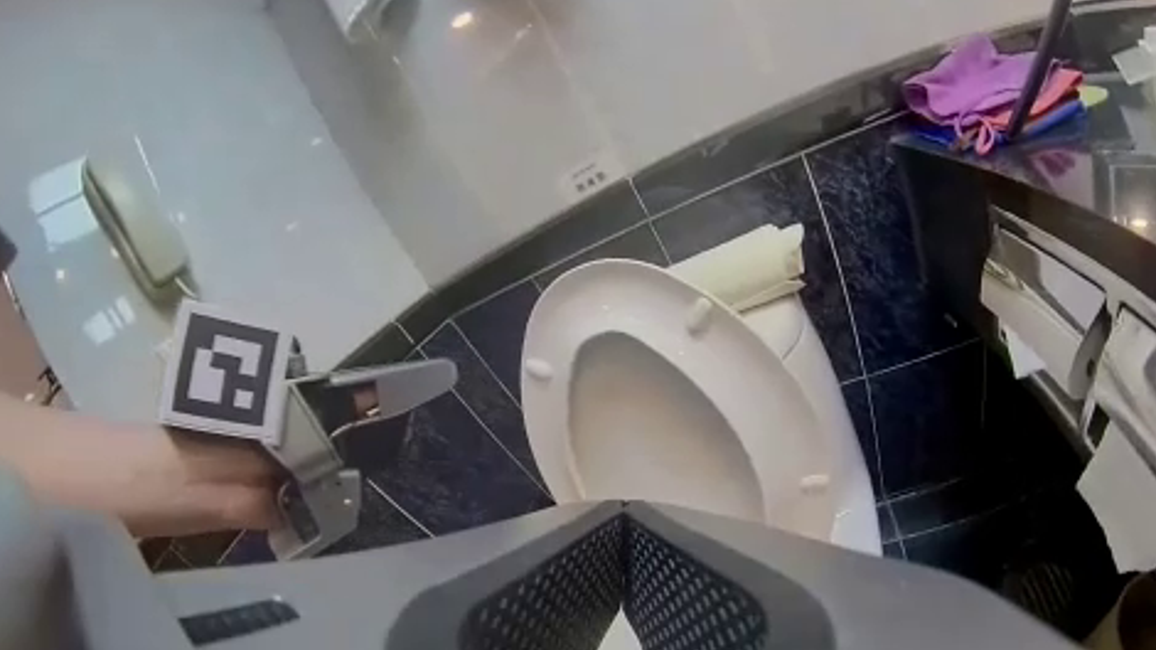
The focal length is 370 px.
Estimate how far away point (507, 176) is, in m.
0.541
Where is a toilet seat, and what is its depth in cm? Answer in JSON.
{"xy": [650, 392], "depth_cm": 41.5}
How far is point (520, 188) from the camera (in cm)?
54.8
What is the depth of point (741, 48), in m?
0.392
